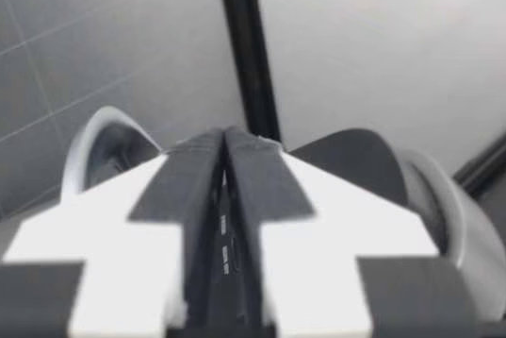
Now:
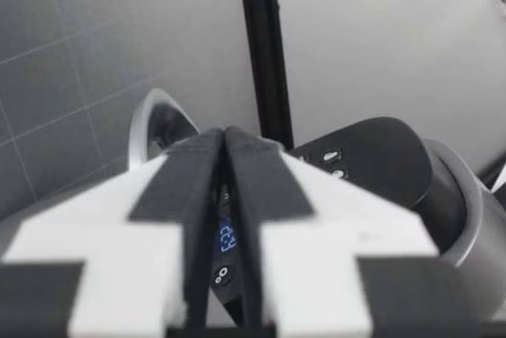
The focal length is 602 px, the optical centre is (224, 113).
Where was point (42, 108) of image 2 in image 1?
[3, 118]
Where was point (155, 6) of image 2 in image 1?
[122, 1]
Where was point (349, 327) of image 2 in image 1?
on the gripper
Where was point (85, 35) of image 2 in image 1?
[45, 38]
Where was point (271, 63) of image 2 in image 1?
[254, 55]
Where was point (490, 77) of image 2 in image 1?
[492, 53]
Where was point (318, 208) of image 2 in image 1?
on the gripper
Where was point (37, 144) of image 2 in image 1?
[0, 157]
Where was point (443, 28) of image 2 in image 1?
[441, 5]
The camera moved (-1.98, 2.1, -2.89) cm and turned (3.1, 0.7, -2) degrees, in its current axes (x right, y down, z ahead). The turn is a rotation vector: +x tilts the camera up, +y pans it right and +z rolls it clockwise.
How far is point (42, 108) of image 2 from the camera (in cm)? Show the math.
Match in image 1: (3, 118)
Lens distortion: small
Without the rotation = (3, 118) rotated by (-3.1, -0.7, 2) degrees = (-6, 143)
Disparity in x = -6 - 42 = -48 px
Pixels from centre = -6 - 224 = -230 px
Depth = (focal length * move right - pixels from centre * move ahead) / disparity = (602 * (-1.98) - (-230) * (-2.89)) / (-48) = (-1191.96 - 664.7) / (-48) = -1856.66 / (-48) = 38.7 cm
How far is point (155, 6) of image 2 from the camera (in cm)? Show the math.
Match in image 1: (122, 1)
Lens distortion: small
Without the rotation = (122, 1) rotated by (-3.1, -0.7, 2) degrees = (119, 31)
Disparity in x = 119 - 155 = -36 px
Pixels from centre = 119 - 224 = -105 px
Depth = (focal length * move right - pixels from centre * move ahead) / disparity = (602 * (-1.98) - (-105) * (-2.89)) / (-36) = (-1191.96 - 303.45) / (-36) = -1495.41 / (-36) = 41.5 cm
